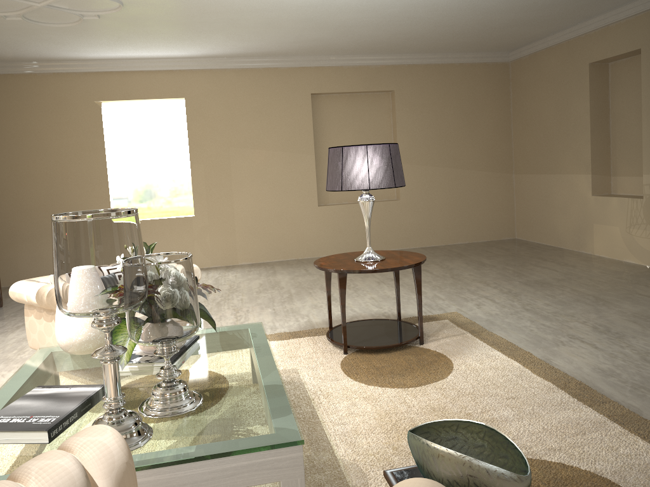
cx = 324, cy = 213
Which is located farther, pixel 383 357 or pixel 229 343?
pixel 229 343

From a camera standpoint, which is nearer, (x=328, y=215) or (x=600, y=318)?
(x=600, y=318)

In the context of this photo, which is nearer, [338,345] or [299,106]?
[338,345]

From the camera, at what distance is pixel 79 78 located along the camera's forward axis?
6.08 meters

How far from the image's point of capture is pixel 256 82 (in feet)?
21.2

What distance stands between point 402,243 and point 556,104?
7.73 feet

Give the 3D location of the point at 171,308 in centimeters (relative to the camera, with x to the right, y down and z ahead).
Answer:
(-48, 30, 178)

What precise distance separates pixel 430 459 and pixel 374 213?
5.41 meters

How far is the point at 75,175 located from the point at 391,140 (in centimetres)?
368

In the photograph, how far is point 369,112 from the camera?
690 centimetres

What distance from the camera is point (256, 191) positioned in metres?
6.55

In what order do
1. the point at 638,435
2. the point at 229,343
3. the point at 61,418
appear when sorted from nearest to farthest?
the point at 61,418 → the point at 638,435 → the point at 229,343

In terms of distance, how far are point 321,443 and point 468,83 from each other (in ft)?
18.7

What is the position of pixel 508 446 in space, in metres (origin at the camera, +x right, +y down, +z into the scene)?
(0.49, 0.63, 1.51)

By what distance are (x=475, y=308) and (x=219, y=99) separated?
3829 millimetres

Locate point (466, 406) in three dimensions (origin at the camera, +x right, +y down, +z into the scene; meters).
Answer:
(0.61, 0.83, 2.41)

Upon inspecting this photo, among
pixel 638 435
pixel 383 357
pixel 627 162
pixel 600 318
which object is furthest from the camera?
pixel 627 162

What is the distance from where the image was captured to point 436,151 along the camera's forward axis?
6960mm

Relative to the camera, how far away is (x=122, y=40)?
525cm

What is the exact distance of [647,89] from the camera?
4926mm

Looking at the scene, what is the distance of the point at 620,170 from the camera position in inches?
222

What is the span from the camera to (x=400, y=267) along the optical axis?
121 inches

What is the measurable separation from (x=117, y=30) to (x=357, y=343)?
11.5 feet
